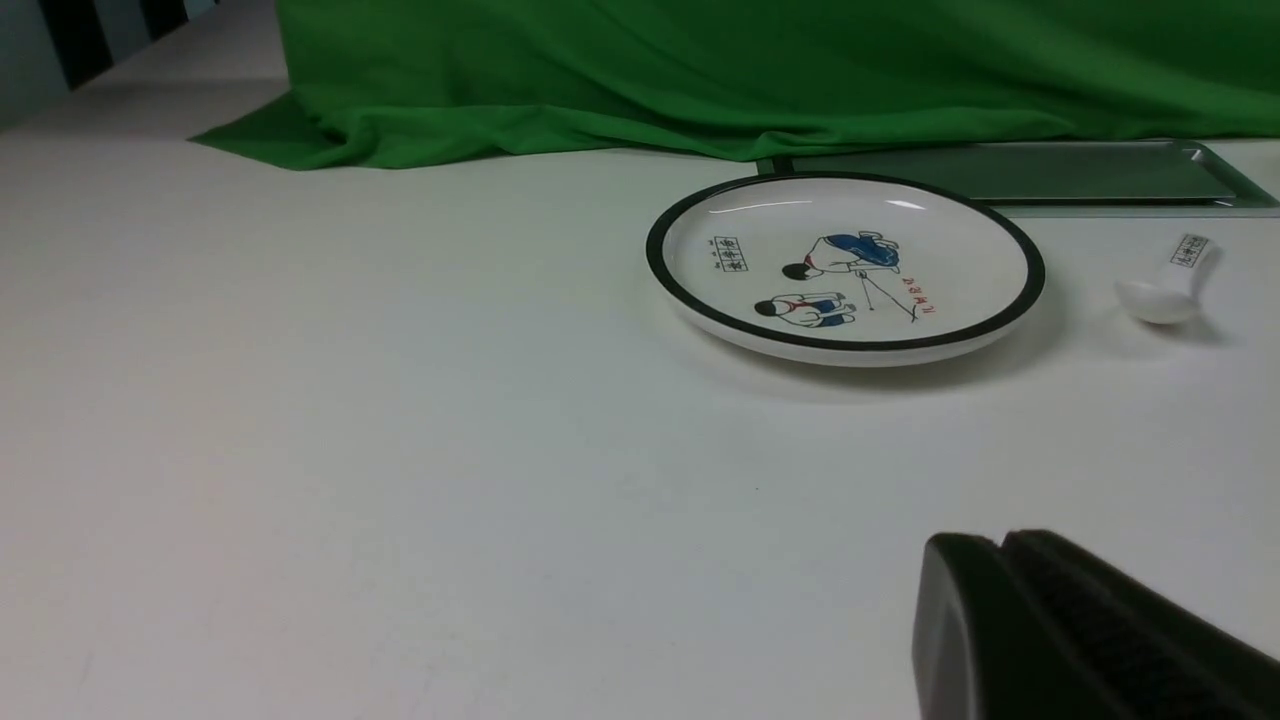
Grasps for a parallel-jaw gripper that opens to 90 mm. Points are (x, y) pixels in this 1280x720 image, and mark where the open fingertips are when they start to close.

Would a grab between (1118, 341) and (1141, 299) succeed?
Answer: Yes

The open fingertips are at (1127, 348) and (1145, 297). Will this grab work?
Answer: Yes

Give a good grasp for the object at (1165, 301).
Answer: [[1079, 310], [1218, 338]]

